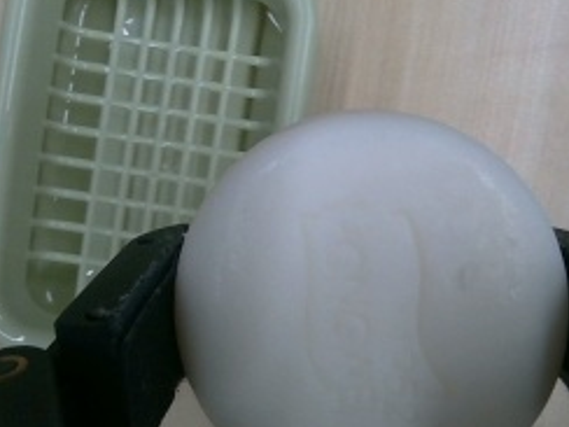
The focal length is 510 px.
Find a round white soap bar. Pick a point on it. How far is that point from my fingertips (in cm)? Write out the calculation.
Where the fingertips would meet: pixel (360, 260), depth: about 11.4 cm
Round white soap bar: pixel (374, 283), depth: about 7.2 cm
Forward = object depth - fingertip depth = 7.2 - 11.4 = -4.2 cm
Right of the fingertips: about -0.1 cm
Down from the fingertips: about 0.1 cm
Distance = sqrt(forward^2 + right^2 + down^2) = sqrt((-4.2)^2 + (-0.1)^2 + 0.1^2) = 4.2 cm
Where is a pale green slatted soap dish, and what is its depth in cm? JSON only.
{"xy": [157, 50], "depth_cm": 15.5}
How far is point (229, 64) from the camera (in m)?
0.156
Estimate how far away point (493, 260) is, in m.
0.073
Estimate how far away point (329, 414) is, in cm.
7.4
